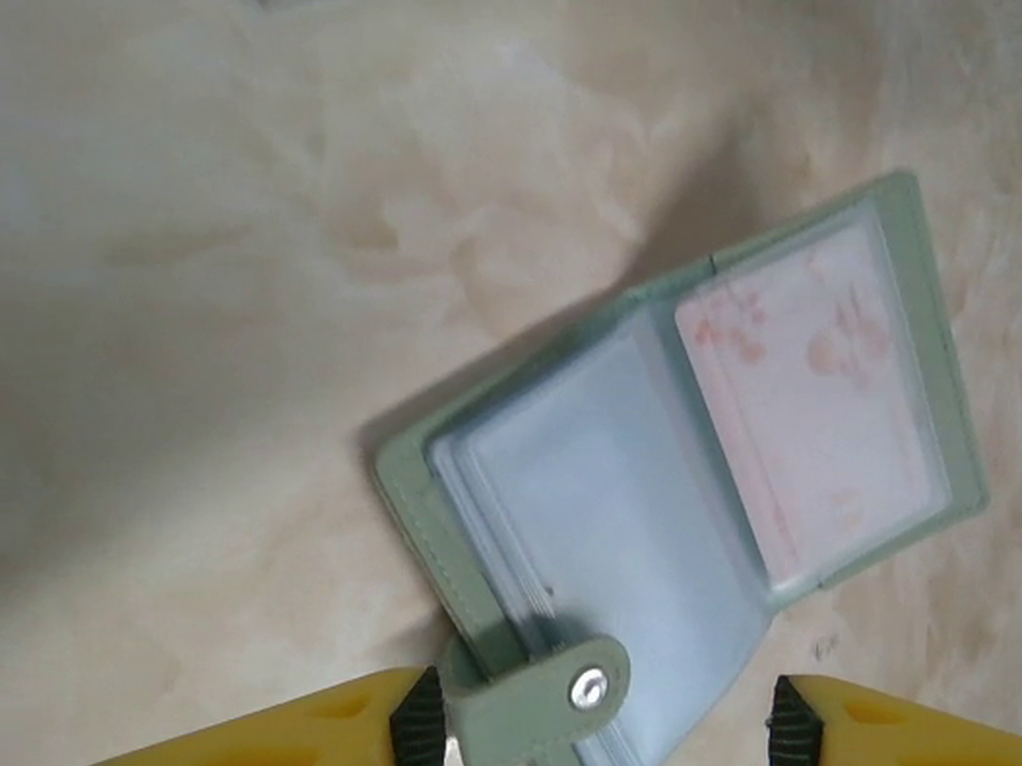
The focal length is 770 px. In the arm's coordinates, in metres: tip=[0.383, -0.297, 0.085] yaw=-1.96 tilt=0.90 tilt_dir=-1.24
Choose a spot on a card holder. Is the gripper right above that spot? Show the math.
Card holder: pixel (596, 497)
Spot straight below the gripper: (360, 634)
Offset right in the image ≈ 0.047 m
Offset up in the image ≈ 0.026 m
Image right, in the arm's axes = (cos(yaw), sin(yaw)) = (cos(-1.96), sin(-1.96)) = (-0.379, -0.925)
Image up, in the arm's axes = (-sin(yaw), cos(yaw)) = (0.925, -0.379)
Move = offset right × image right + offset up × image up = 0.047 × (-0.379, -0.925) + 0.026 × (0.925, -0.379) = (0.006, -0.053) m
Goal = tip + move = (0.383, -0.297) + (0.006, -0.053) = (0.389, -0.350) m
Length of the move = √(0.006² + (-0.053)²) = 0.053 m
Lined up (within 0.02 m)? 0.053 ≥ 0.02, so no
